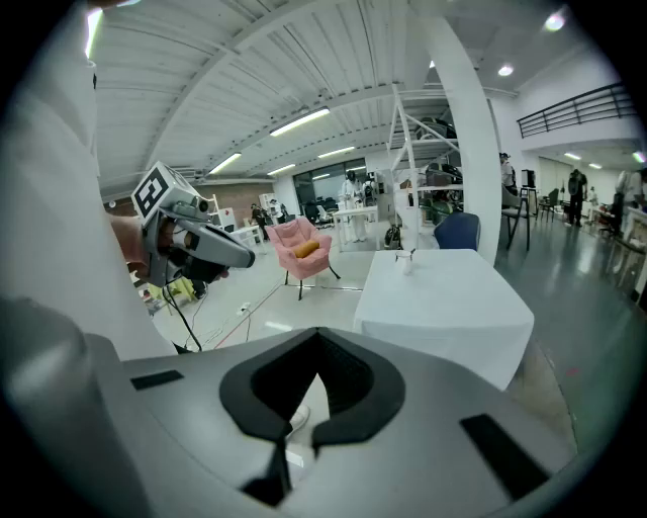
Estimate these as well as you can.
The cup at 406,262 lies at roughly sixty-three centimetres from the camera.
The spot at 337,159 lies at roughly five hundred twelve centimetres from the camera.
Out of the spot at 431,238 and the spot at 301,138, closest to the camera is the spot at 431,238.
